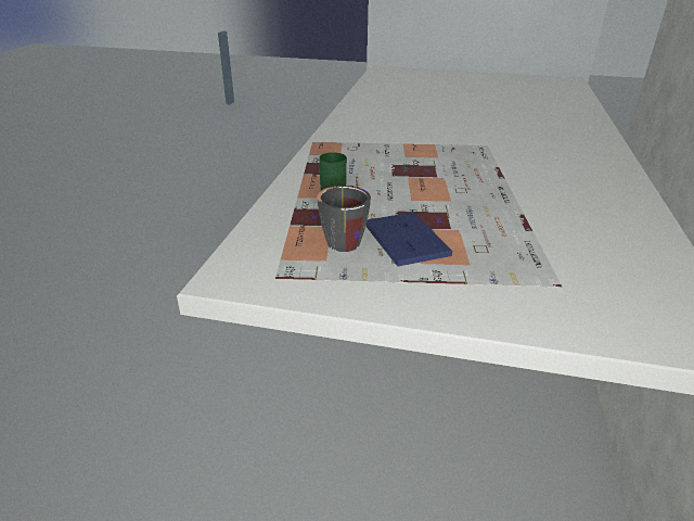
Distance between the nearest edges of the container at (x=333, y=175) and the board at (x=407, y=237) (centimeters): 8cm
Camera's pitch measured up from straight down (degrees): 57 degrees
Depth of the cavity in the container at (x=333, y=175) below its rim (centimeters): 6cm
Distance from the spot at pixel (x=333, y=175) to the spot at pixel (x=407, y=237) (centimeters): 15cm
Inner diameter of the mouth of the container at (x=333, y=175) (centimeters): 4cm
